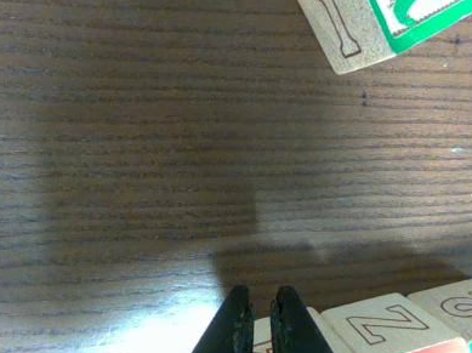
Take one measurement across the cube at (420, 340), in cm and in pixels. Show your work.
Actual span ≈ 3.1 cm
Opposite edges: (343, 340), (464, 340)
Span in pixels = 464 − 343 = 121 px
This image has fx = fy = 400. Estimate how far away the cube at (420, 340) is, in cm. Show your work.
Depth = focal length × actual span ÷ span in pixels = 400 × 3.1 ÷ 121 = 10.2 cm
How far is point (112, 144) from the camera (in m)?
0.10
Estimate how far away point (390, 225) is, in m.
0.13
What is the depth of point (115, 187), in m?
0.11
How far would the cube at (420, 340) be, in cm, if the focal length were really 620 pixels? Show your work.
Depth = focal length × actual span ÷ span in pixels = 620 × 3.1 ÷ 121 = 15.9 cm
